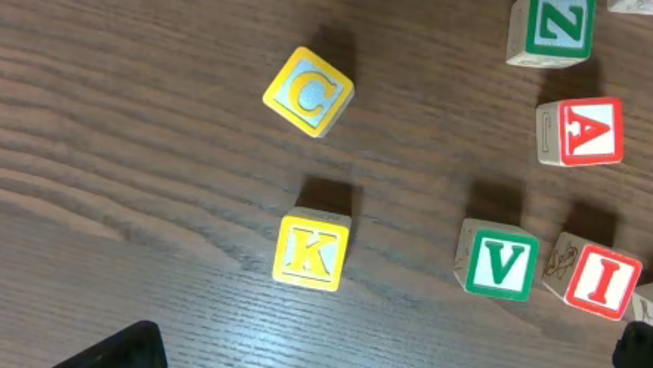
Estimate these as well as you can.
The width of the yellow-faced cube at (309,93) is 3.0 centimetres.
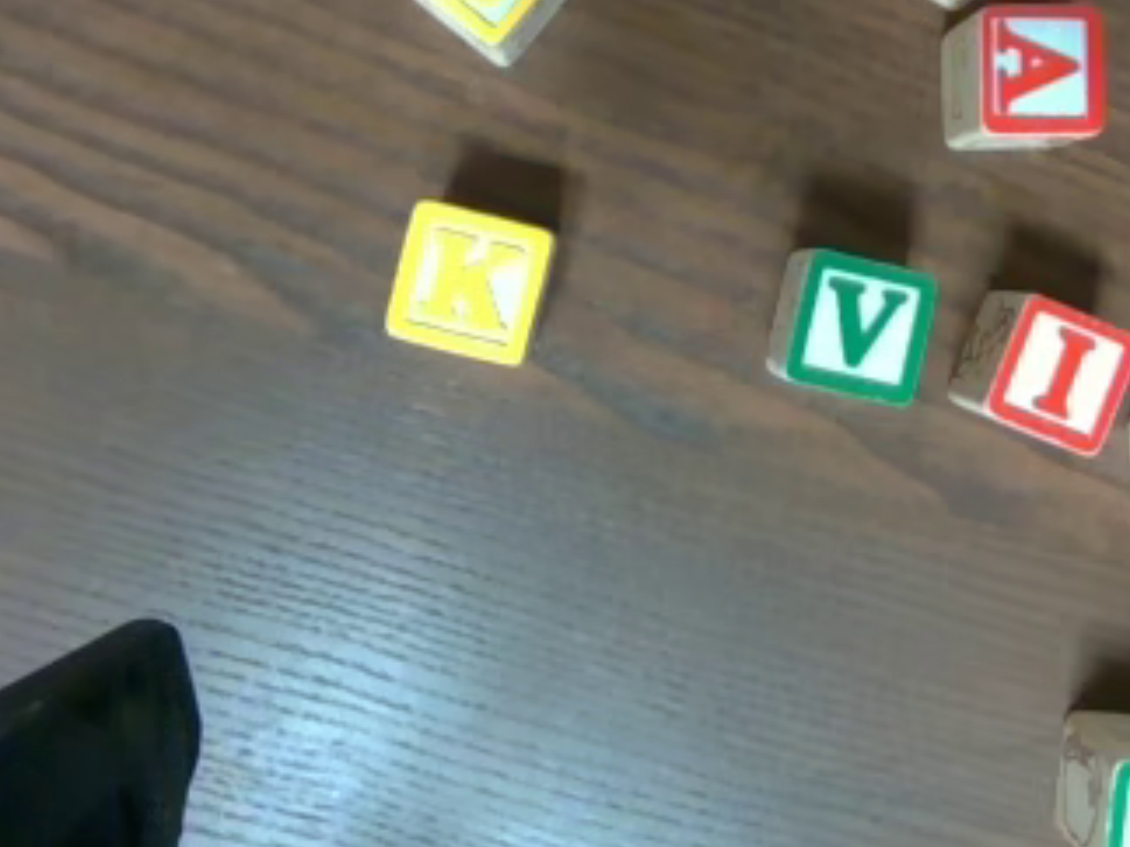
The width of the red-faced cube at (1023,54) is 3.7 centimetres.
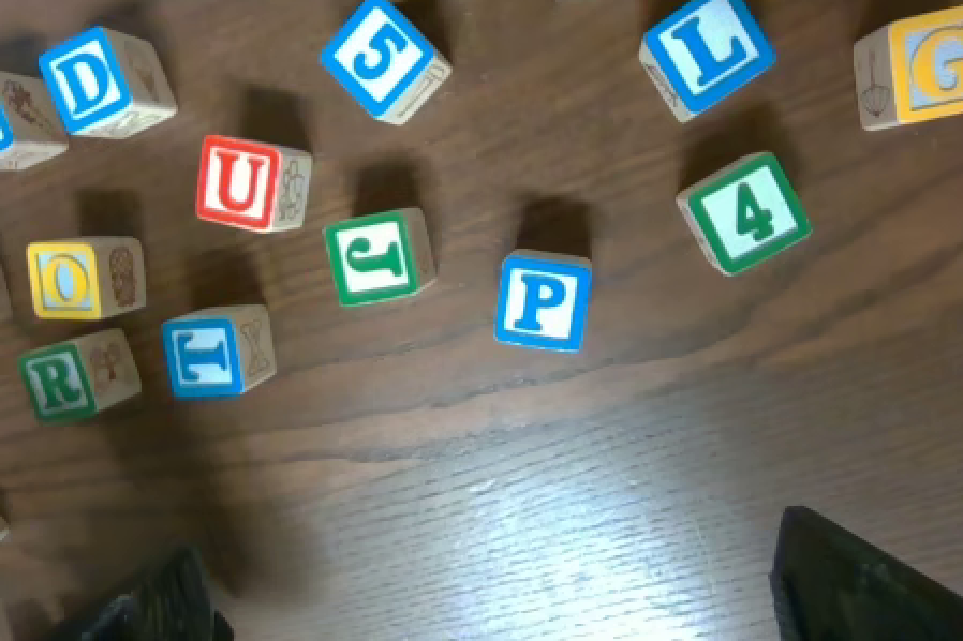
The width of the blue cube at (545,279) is 3.0 centimetres.
